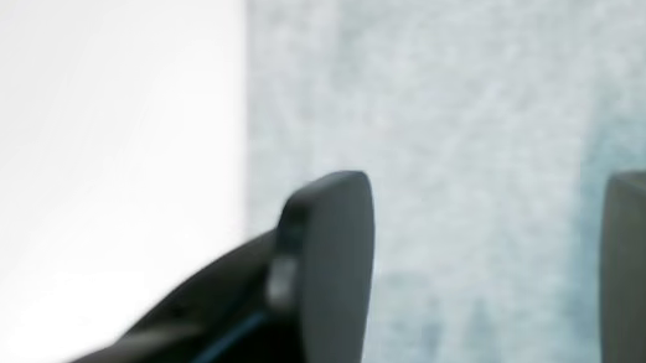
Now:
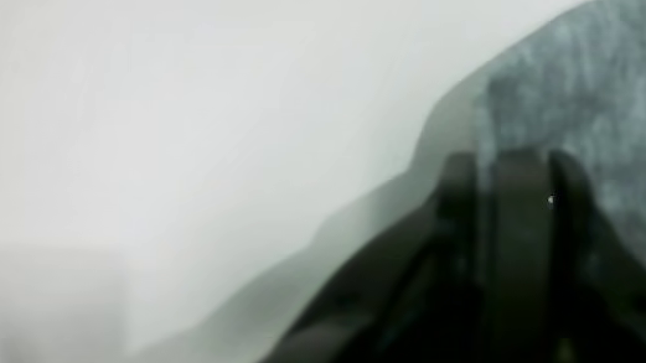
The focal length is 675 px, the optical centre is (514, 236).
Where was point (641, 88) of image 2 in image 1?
out of view
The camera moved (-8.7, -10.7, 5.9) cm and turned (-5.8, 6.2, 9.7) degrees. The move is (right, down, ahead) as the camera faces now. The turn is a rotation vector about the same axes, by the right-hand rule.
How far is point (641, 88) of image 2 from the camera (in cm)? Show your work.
Match in image 1: out of view, so can't triangulate
Depth: about 13.7 cm
